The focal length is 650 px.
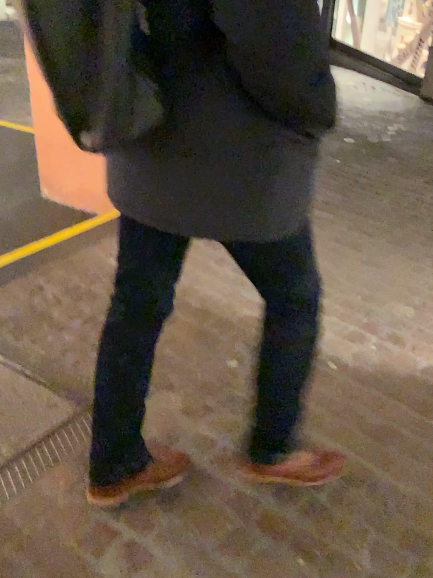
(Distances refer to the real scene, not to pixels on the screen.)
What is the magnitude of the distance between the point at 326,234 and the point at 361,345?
1.04m

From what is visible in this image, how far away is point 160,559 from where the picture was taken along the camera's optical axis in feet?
4.98

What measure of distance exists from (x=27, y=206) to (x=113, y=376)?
234 centimetres

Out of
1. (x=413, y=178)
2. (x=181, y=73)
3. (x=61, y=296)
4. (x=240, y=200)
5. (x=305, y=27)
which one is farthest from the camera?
(x=413, y=178)

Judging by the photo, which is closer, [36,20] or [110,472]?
[36,20]

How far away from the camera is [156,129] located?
1.11 metres

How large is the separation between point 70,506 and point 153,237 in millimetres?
739

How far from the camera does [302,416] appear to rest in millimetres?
2020

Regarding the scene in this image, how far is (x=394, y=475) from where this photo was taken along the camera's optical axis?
1828 mm

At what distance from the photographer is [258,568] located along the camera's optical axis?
1518 millimetres

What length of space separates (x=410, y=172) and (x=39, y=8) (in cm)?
374

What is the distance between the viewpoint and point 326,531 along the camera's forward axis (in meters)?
1.63

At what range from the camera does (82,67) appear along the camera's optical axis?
3.33ft

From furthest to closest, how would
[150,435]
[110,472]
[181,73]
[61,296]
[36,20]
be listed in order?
[61,296] > [150,435] > [110,472] > [181,73] > [36,20]

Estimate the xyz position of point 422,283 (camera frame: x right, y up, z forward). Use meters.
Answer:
(0.92, 0.02, 2.91)

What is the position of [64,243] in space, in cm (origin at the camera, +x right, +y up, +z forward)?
(-68, 20, 292)

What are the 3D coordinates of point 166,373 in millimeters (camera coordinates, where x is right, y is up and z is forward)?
(-167, -281, 2176)

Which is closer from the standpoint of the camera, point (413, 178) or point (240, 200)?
point (240, 200)

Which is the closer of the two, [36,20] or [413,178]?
[36,20]

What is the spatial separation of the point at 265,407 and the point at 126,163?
79 centimetres

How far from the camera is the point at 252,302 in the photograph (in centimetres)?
230

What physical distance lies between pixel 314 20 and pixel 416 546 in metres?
1.27

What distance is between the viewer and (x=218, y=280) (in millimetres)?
2545
